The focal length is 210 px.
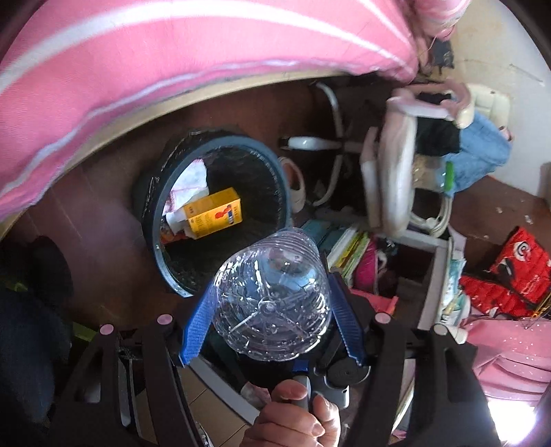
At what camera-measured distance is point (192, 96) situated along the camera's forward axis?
24.6 centimetres

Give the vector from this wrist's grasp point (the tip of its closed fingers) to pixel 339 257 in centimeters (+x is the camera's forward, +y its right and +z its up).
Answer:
(68.9, 26.3, -9.7)

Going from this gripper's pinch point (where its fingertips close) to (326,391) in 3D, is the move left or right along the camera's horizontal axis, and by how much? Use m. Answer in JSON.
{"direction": "right", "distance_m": 0.041}

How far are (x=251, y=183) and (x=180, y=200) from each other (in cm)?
14.4

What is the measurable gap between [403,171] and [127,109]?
60.6 centimetres

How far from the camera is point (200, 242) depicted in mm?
465

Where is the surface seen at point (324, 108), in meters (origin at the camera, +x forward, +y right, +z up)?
(0.928, 0.255, 0.582)

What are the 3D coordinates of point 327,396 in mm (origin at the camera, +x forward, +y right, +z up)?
(117, 40, -130)

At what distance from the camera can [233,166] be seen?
396mm

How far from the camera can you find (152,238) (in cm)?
21.6

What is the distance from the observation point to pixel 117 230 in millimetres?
423

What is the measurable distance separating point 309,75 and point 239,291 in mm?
542

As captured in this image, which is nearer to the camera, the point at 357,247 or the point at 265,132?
the point at 265,132

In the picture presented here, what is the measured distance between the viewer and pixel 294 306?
10.5cm

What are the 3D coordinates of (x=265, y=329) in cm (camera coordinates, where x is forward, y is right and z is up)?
(10.1, -0.4, -5.4)

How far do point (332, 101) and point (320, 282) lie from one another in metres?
0.912

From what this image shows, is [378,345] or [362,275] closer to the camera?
[378,345]

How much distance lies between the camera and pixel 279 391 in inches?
5.47

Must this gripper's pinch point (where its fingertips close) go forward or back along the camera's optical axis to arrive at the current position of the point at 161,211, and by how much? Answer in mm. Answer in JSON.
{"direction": "forward", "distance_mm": 88}

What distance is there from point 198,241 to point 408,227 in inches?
34.91

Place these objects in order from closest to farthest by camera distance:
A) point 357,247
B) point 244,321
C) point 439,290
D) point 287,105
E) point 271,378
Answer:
point 244,321
point 271,378
point 439,290
point 287,105
point 357,247

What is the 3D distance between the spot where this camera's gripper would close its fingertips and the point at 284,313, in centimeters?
3.0

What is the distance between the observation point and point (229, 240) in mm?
461

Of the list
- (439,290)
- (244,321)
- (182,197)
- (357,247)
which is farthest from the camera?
(357,247)

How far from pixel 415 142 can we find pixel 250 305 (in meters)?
0.757

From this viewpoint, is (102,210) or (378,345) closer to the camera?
(378,345)

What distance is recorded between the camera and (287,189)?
39.5 centimetres
